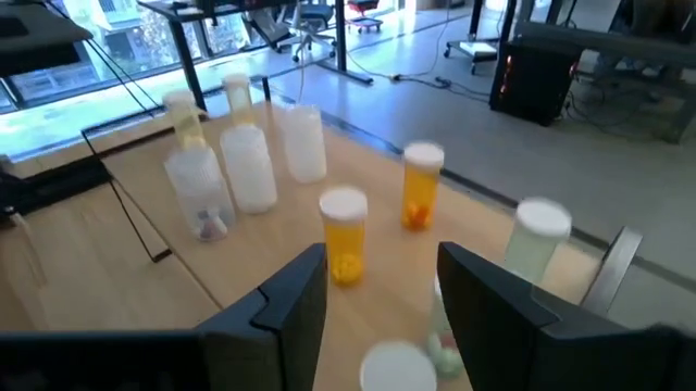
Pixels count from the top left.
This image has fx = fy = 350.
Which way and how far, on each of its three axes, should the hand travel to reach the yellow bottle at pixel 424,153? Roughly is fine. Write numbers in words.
one inch to the right, zero inches up, five inches forward
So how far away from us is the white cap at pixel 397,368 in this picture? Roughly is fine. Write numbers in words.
five inches
